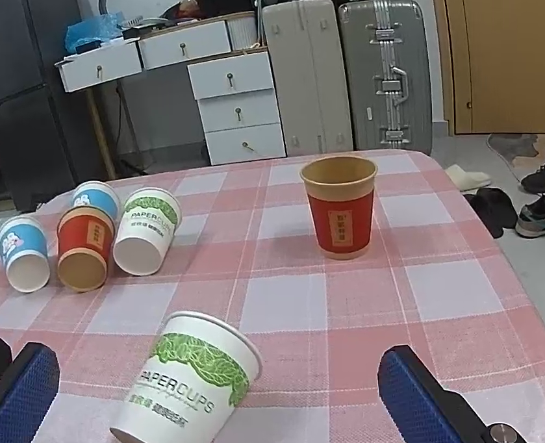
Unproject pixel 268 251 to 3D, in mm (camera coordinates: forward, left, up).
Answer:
(428, 4, -32)

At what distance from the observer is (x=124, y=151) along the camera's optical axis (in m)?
2.269

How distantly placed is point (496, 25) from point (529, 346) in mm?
2312

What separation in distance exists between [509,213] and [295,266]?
1191 mm

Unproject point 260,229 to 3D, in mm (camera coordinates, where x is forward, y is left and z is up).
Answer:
(474, 15, -10)

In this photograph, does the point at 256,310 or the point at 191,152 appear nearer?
the point at 256,310

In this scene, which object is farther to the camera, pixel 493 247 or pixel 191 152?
pixel 191 152

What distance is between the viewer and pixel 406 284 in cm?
34.5

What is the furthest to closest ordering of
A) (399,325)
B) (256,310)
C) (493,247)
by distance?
(493,247), (256,310), (399,325)

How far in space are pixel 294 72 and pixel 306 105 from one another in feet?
0.506

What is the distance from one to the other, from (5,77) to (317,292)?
6.782 feet

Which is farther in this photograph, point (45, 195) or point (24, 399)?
point (45, 195)

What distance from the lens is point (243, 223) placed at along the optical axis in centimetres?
49.5

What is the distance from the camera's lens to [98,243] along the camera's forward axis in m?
0.402

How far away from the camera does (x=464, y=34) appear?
1901 millimetres

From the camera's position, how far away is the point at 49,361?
94 mm

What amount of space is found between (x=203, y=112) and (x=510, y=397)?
1700 millimetres

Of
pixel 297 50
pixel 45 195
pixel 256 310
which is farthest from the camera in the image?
pixel 45 195

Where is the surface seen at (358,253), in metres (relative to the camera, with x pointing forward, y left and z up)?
(0.393, -0.086, -0.031)

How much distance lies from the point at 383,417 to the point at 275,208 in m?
0.328

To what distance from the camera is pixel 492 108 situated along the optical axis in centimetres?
207.8

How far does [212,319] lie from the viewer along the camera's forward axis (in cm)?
23.3

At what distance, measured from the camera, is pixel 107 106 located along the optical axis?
6.946 ft
